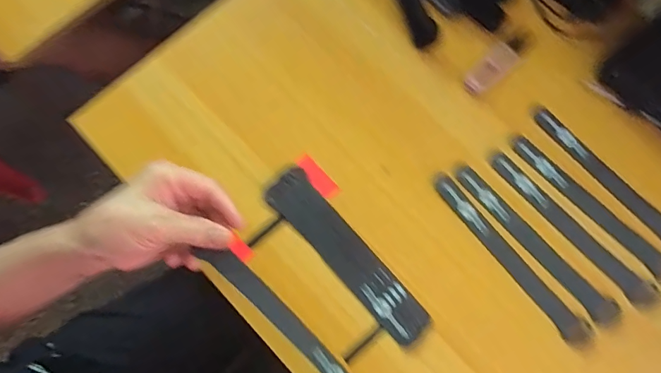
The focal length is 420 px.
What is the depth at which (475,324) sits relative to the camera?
40.1cm

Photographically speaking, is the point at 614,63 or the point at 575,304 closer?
the point at 575,304

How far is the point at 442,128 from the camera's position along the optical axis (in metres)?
0.440

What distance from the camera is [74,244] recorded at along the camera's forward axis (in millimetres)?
312

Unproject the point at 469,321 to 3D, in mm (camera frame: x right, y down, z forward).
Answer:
(133, 129, 402)

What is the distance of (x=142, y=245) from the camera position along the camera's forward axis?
0.315 meters

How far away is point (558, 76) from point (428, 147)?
16.5 cm

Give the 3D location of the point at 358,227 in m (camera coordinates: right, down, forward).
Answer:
(0.028, 0.041, 0.421)

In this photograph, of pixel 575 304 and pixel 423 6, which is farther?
pixel 423 6

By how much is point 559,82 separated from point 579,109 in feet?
0.120

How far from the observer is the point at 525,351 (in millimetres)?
385

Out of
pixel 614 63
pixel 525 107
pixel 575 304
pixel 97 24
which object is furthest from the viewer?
pixel 97 24

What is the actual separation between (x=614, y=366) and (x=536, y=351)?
7.0 centimetres

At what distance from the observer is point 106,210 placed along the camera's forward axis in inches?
12.36

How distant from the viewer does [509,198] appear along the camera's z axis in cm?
41.1

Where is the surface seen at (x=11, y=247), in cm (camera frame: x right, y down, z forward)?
(-24.7, 4.7, 32.7)

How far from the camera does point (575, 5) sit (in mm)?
502

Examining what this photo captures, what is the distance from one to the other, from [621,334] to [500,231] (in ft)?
0.465

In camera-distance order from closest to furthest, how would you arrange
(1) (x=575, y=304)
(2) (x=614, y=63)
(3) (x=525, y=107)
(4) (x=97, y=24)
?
1. (1) (x=575, y=304)
2. (3) (x=525, y=107)
3. (2) (x=614, y=63)
4. (4) (x=97, y=24)

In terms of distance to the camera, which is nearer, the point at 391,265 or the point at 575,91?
the point at 391,265

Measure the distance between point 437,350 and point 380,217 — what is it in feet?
0.450

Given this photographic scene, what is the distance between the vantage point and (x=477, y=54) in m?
0.457

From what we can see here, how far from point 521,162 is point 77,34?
81.8 cm
